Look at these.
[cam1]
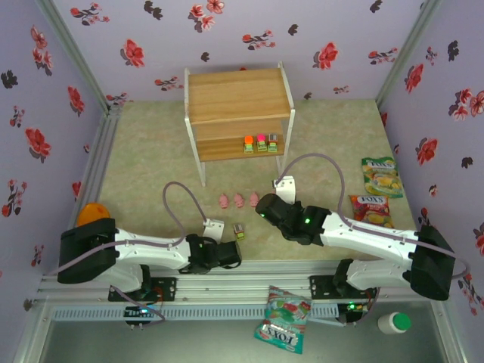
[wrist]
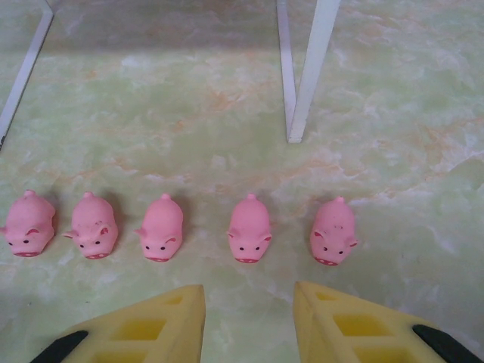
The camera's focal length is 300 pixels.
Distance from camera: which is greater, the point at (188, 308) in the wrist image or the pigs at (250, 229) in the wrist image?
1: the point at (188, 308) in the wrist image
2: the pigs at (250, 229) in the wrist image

2

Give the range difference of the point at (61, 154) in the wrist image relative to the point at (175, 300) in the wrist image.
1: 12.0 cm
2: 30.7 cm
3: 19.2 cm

3

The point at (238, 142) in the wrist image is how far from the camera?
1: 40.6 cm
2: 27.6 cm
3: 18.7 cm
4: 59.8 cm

2

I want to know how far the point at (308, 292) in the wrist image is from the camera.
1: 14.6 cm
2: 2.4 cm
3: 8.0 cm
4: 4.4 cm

3

